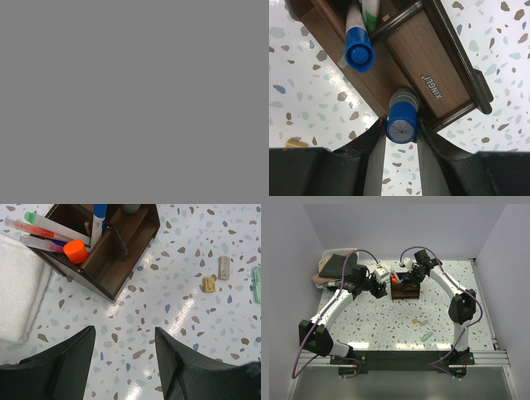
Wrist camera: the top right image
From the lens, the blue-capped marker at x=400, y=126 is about 5.1 inches away.
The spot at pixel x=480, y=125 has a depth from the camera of 12.8 inches.
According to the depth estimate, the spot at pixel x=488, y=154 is 1.3 inches from the camera.
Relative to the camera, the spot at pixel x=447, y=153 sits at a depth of 2.6 inches.
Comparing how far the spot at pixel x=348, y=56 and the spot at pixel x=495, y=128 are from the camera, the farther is the spot at pixel x=495, y=128.
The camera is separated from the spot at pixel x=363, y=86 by 8.9 inches.
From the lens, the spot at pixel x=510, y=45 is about 11.0 inches away.
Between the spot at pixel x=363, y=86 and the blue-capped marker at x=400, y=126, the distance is 4.6 inches.
